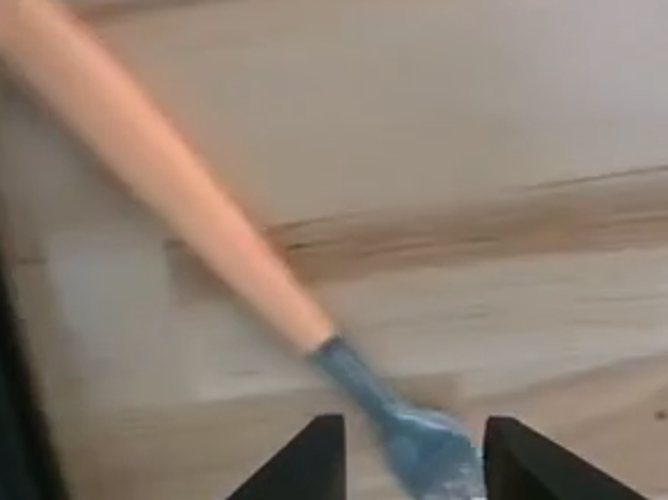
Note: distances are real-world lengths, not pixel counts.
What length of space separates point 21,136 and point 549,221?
134 mm

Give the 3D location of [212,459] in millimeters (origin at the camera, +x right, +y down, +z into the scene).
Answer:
(-34, 59, 205)

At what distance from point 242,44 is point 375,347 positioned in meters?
0.08

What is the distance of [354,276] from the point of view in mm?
190

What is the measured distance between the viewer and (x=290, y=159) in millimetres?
186

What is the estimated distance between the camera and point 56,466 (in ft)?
0.68

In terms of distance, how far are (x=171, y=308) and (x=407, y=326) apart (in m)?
0.06

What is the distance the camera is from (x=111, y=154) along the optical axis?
0.18 m

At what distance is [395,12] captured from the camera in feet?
0.58

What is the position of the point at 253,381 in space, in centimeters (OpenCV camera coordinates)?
(-2.2, 3.6, 19.9)

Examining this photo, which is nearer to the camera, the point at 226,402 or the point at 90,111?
the point at 90,111

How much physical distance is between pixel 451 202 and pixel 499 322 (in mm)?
33

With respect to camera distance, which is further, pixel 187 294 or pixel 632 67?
pixel 187 294

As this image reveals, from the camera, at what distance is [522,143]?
7.04 inches

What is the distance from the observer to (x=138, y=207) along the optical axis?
0.634ft

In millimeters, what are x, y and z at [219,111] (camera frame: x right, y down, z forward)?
(-28, -33, 186)

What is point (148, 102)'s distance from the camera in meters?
0.18

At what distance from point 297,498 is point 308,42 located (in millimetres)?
129

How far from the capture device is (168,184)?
183 mm

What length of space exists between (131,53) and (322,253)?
0.219 feet
